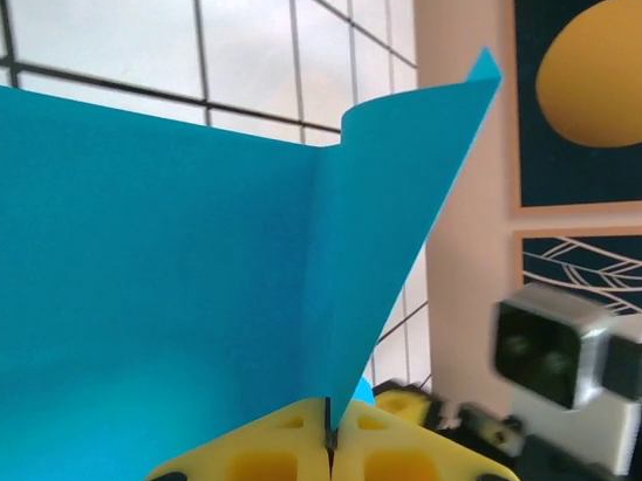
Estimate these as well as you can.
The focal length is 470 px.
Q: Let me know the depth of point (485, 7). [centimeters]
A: 62.3 cm
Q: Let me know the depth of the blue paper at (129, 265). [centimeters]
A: 17.1 cm
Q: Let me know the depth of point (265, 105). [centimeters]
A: 30.2 cm
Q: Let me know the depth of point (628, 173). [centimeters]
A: 57.0 cm
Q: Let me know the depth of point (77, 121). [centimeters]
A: 16.2 cm
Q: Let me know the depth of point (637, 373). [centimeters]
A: 17.1 cm
